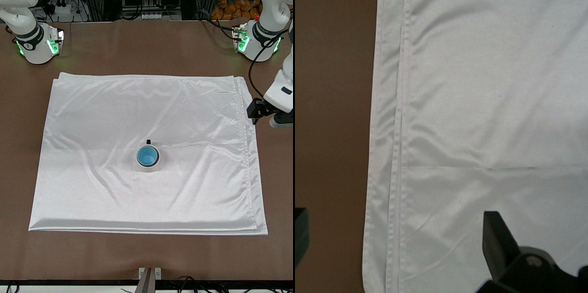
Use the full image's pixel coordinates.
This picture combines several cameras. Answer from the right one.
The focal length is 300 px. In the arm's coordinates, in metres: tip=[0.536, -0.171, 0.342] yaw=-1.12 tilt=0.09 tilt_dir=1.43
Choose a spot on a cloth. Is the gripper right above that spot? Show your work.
Cloth: at (513, 77)
Going straight down, the gripper lands at: (423, 139)
Error right in the image ~ 0.149 m
Error up in the image ~ 0.103 m
Image right, in the arm's axes = (cos(yaw), sin(yaw)) = (cos(-1.12), sin(-1.12)) = (0.436, -0.900)
Image up, in the arm's axes = (-sin(yaw), cos(yaw)) = (0.900, 0.436)
Move = error right * image right + error up * image up = 0.149 * (0.436, -0.900) + 0.103 * (0.900, 0.436) = (0.158, -0.089) m
Target = tip + move = (0.536, -0.171) + (0.158, -0.089) = (0.694, -0.260) m
Length of the move = sqrt(0.158**2 + (-0.089)**2) = 0.181 m
Lined up (within 0.02 m)? 0.181 >= 0.02, so no
